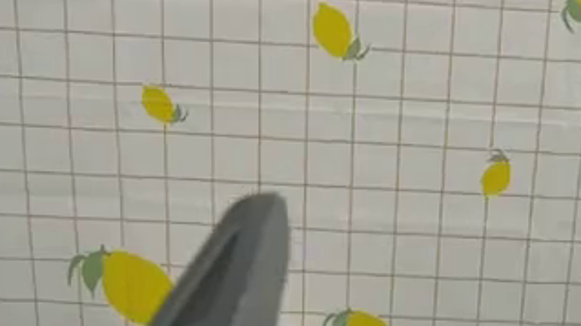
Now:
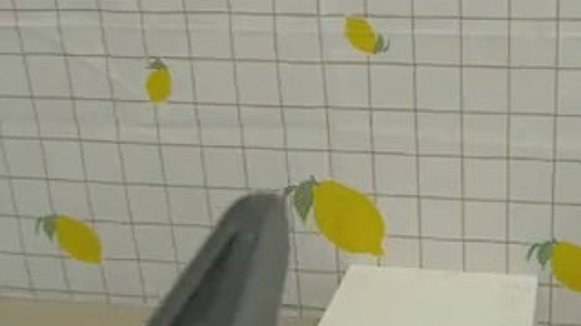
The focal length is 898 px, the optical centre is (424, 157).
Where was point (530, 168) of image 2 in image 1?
[327, 239]
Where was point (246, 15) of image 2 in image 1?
[39, 80]
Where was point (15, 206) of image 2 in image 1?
out of view
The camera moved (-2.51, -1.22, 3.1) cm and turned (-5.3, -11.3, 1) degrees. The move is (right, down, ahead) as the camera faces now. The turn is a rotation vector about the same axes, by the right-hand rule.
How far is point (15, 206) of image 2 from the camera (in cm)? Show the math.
Match in image 1: out of view, so can't triangulate
Depth ≈ 110.1 cm
